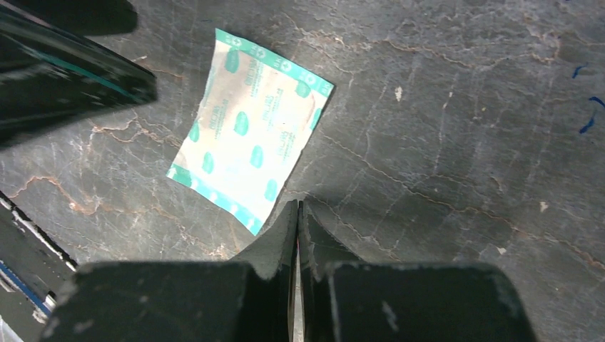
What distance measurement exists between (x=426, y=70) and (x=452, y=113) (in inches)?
0.81

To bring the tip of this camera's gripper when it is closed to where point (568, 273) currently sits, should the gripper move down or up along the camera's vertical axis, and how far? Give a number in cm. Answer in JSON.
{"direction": "down", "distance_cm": 2.4}

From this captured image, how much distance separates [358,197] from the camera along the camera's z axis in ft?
0.48

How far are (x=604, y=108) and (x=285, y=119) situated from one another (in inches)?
4.85

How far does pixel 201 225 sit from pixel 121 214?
0.215ft

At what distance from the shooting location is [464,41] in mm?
120

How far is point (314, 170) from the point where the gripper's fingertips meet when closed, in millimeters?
19

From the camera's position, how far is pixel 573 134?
11.3 centimetres

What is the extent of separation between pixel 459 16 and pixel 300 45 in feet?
0.22

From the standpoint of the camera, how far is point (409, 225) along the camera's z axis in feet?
0.46

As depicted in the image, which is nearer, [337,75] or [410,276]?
[410,276]

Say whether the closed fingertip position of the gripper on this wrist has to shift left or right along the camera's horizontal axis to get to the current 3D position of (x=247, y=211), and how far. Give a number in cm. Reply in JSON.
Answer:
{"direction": "left", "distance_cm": 2.7}

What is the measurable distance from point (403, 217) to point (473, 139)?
1.75 inches

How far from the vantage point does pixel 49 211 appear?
23.4 centimetres

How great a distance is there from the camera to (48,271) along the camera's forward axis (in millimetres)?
249

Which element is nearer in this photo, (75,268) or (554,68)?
(554,68)

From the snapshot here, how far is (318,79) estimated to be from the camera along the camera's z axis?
14.2 centimetres

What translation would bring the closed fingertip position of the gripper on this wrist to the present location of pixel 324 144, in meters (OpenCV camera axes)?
(0.013, -0.030, -0.002)

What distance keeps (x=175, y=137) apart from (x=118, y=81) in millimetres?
68

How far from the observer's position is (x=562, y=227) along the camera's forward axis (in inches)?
4.73

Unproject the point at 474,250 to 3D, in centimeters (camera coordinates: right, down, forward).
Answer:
(7.5, 3.4, 13.3)

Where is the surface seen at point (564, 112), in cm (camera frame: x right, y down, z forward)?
(9.7, -2.2, 11.3)

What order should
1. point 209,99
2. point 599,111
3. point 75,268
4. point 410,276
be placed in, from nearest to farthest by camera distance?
point 410,276
point 599,111
point 209,99
point 75,268

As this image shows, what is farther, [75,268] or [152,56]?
[75,268]

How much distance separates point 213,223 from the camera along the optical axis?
0.18 m

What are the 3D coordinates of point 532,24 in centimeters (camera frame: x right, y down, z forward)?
(8.4, -5.4, 11.1)

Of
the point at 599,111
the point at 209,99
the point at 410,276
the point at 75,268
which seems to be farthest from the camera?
the point at 75,268
